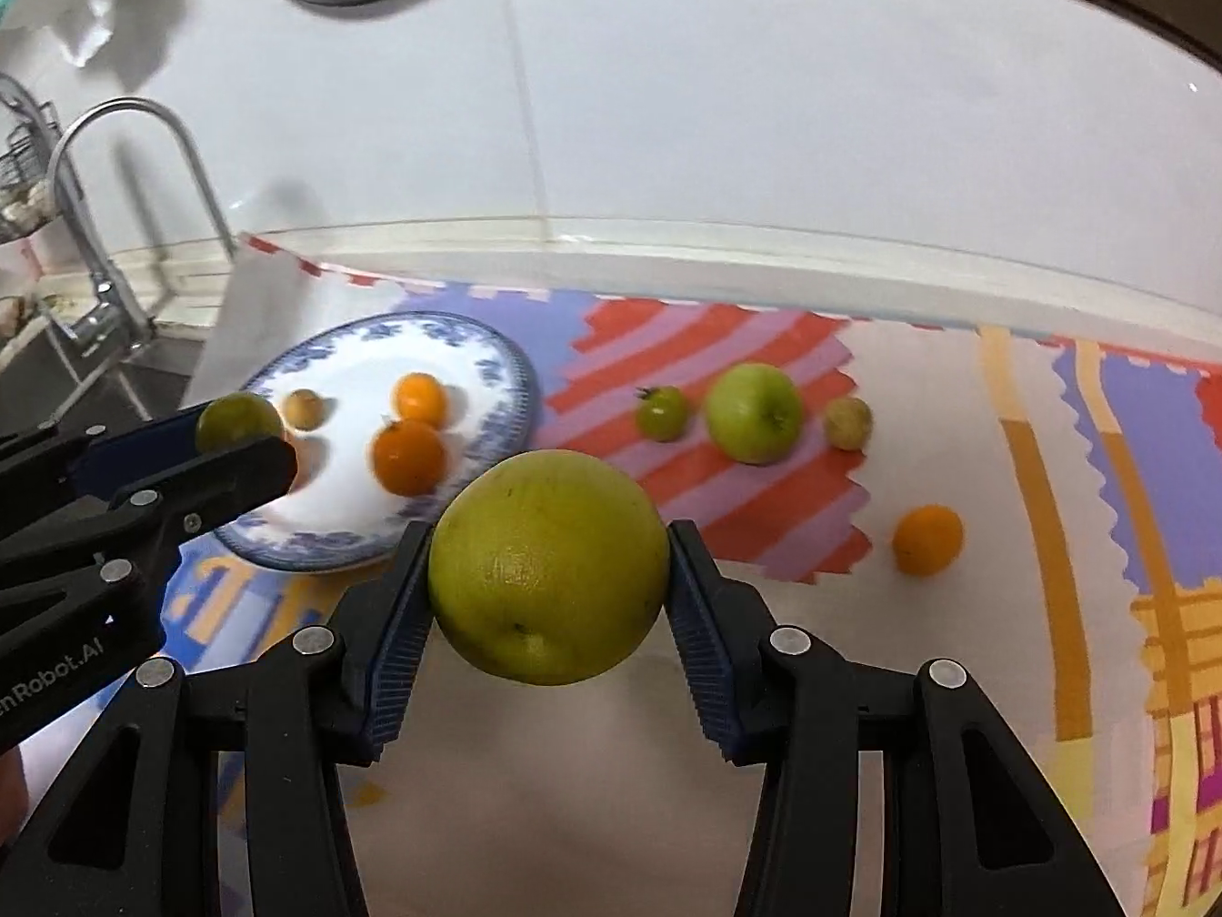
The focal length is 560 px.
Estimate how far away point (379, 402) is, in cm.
34.6
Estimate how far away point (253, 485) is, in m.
0.135
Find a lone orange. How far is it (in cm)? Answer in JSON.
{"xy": [927, 539], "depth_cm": 19.2}
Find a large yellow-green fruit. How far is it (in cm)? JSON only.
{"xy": [550, 566], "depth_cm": 9.1}
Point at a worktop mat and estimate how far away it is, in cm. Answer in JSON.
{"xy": [989, 629], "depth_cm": 17.1}
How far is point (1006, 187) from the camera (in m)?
0.247
